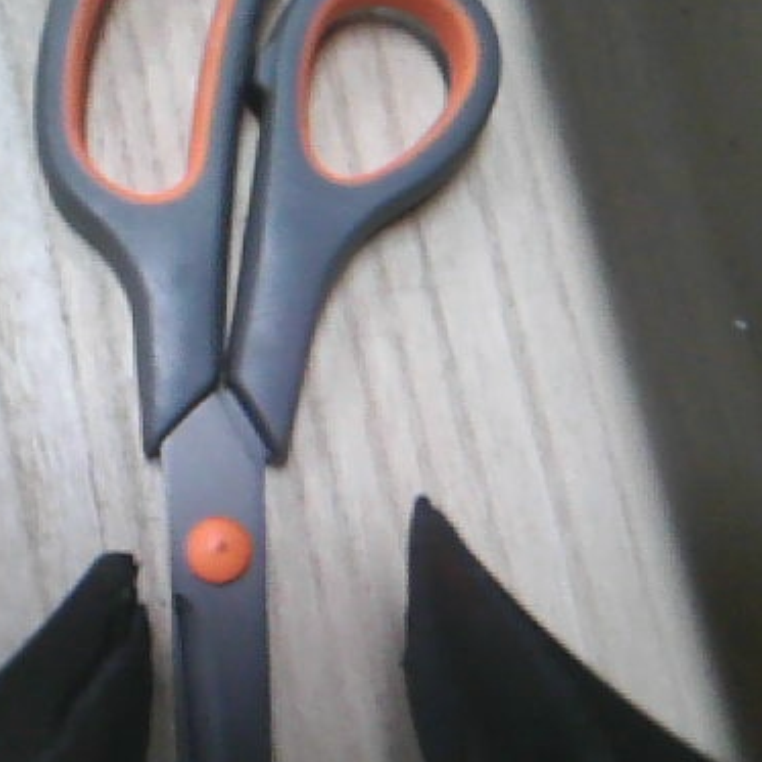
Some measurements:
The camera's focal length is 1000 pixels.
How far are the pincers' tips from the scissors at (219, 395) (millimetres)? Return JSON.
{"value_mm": 52}

